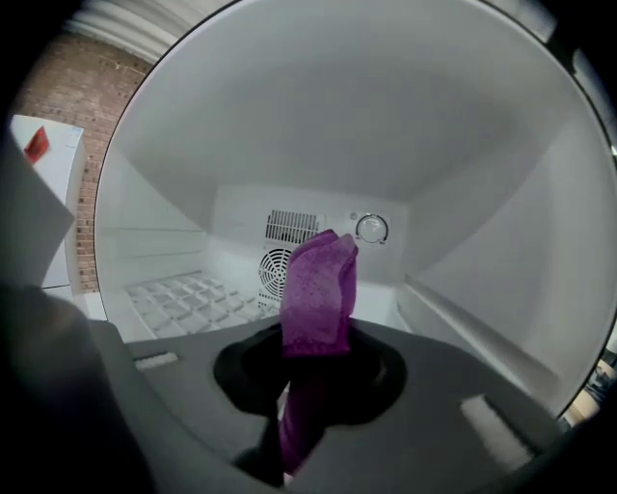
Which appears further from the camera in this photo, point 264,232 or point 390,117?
point 264,232

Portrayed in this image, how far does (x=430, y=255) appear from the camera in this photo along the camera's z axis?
0.366 feet

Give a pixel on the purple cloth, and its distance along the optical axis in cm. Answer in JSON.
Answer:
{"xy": [318, 294], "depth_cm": 8.2}

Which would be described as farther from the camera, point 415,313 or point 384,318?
point 384,318

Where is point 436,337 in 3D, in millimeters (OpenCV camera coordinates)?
(90, 68, 77)

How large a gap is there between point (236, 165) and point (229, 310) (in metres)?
0.179

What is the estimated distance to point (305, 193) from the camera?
198mm

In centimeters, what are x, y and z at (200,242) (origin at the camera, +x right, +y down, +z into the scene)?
(-21.3, -0.4, 23.2)

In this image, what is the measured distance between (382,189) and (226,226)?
0.258 m

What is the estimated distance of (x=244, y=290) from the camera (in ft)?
0.779

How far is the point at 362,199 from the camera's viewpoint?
7.02 inches

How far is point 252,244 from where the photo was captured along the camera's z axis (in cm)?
22.8

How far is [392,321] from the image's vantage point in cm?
15.9

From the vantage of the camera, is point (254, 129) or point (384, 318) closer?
point (254, 129)

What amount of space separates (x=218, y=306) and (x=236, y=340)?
137 mm

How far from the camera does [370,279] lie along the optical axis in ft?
0.603

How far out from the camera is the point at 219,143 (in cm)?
9.7
